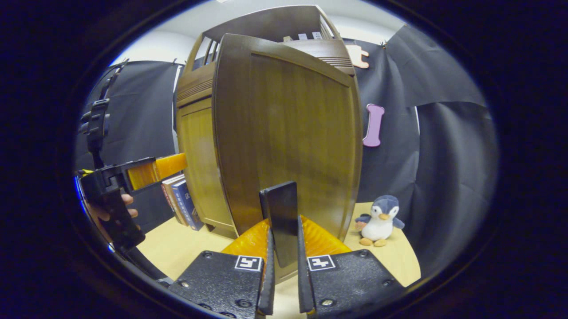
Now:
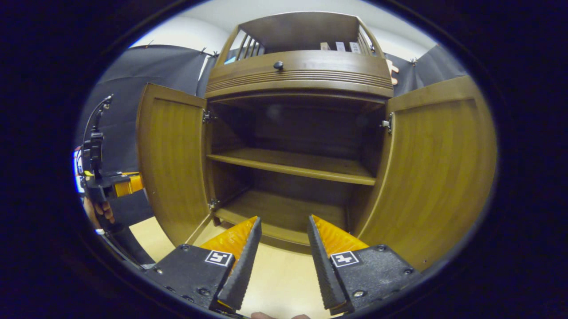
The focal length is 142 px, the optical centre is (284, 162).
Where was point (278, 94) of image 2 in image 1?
hidden
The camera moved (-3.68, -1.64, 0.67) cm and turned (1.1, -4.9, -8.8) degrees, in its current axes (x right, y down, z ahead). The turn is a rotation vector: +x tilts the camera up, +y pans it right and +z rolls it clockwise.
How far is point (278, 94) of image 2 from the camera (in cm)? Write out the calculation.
Match in image 1: hidden, so can't triangulate
Depth by eye ≈ 30.8 cm
